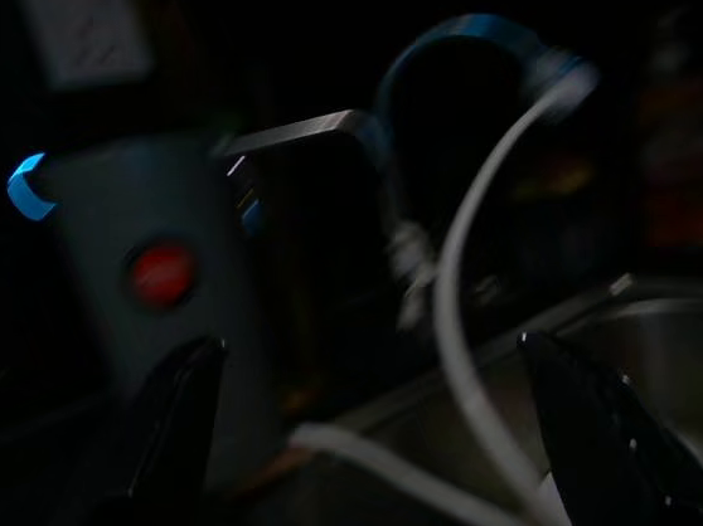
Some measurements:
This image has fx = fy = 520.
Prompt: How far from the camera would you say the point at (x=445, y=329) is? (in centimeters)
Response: About 35.7 centimeters.

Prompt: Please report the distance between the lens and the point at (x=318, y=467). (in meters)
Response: About 0.394 meters.

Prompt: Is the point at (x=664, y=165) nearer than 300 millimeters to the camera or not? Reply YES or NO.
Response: NO.

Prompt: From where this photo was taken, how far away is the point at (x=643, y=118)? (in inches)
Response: About 23.1 inches.

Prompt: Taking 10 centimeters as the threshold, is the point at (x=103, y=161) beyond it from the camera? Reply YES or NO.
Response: YES.

